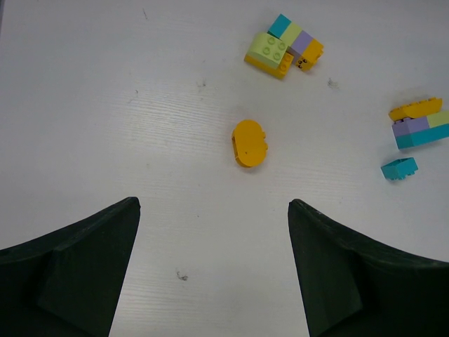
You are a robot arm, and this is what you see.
Which side edge of the frame is the cyan lego near (399,168) farthest from: right or left?
left
In this photo, which way should my eyes move to go from the cyan lego near (399,168) to the single orange lego near (250,143), left or right?
left
